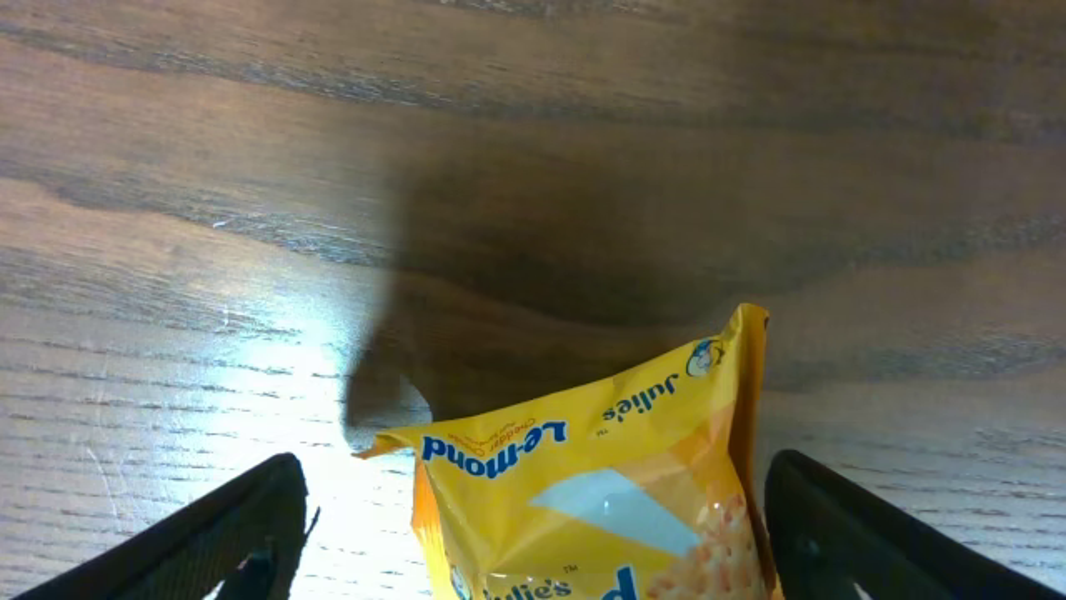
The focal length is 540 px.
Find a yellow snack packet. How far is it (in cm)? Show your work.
Location: (587, 500)
Edges: (417, 461), (750, 452)
Size in the image = √((750 − 417)² + (461 − 452)²) = 333 px
Actual size ≈ 5.4 cm
Distance = focal length × actual size / size in the image = 540 × 5.4 / 333 = 8.8 cm
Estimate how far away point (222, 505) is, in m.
0.074
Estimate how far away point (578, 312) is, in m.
0.107
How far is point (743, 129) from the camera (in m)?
0.100
